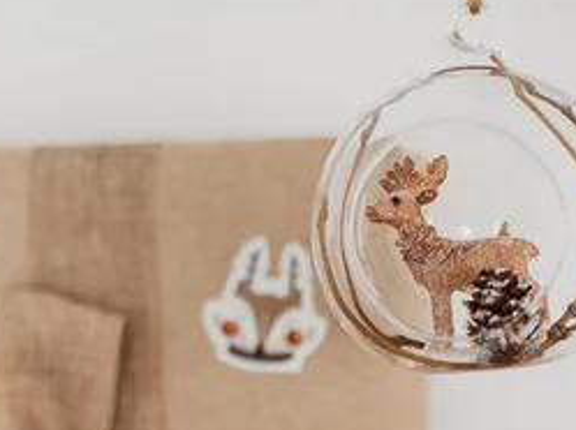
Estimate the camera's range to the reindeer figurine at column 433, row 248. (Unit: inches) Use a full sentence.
The camera sees the reindeer figurine at column 433, row 248 at a depth of 26.6 inches.
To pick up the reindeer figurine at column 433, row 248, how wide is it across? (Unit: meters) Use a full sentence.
The breadth of the reindeer figurine at column 433, row 248 is about 0.041 meters.
